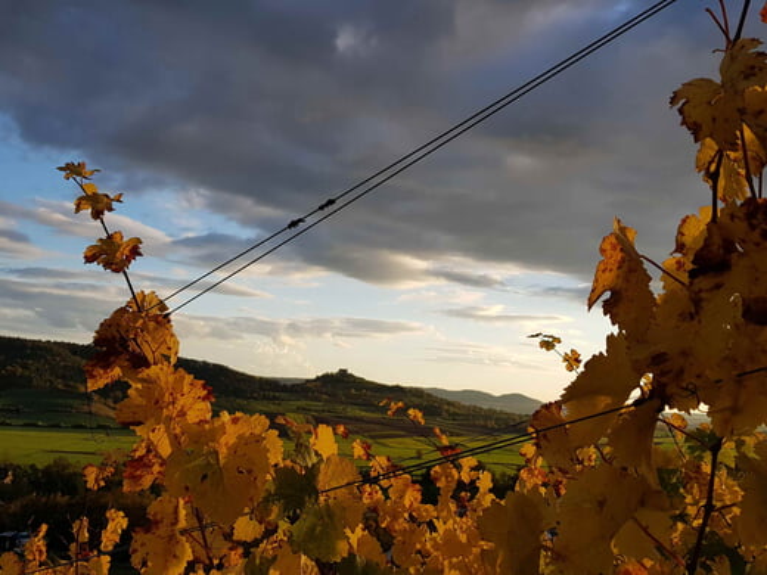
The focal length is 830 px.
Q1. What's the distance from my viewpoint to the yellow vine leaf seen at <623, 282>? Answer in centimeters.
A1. Looks like 79.8 centimeters.

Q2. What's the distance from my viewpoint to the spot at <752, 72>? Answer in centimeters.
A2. Looks like 70.4 centimeters.

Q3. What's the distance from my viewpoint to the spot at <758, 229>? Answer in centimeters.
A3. Looks like 67.9 centimeters.

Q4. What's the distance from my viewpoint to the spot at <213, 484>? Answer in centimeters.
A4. Looks like 114.0 centimeters.

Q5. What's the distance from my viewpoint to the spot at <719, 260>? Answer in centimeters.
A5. Looks like 68.1 centimeters.

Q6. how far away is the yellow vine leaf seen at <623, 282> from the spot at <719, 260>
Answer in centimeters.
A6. Approximately 12.6 centimeters.

